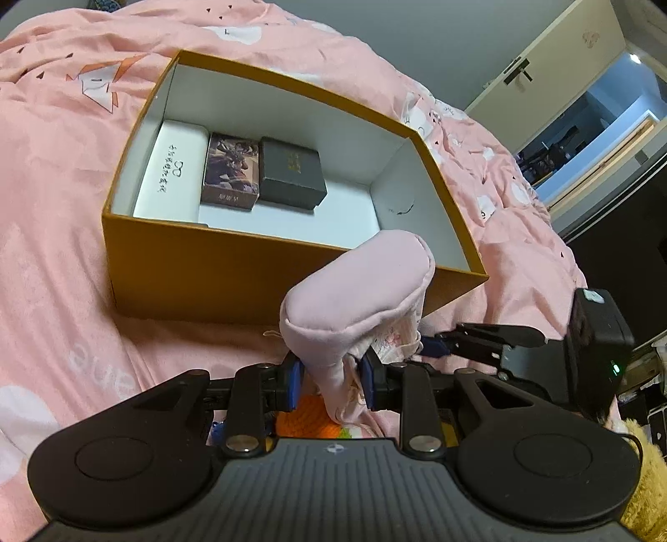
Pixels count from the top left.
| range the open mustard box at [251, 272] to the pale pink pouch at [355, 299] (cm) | 7.9 |
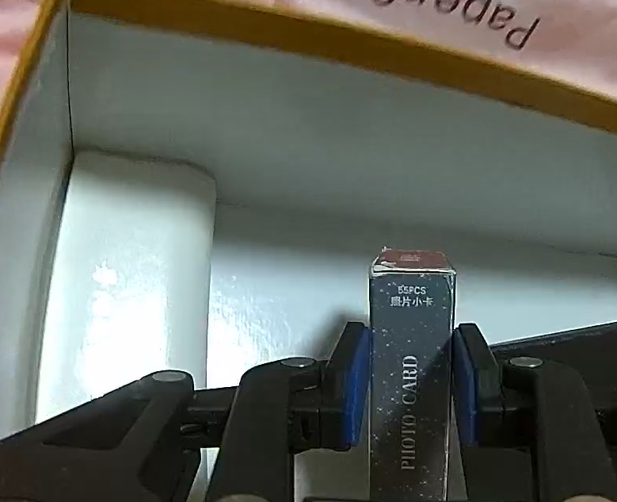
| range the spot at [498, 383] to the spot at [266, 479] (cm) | 5.3 |
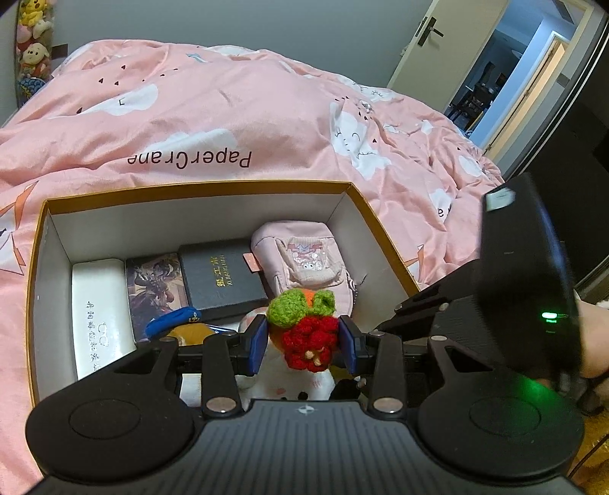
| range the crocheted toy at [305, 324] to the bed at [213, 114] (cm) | 34.7 |
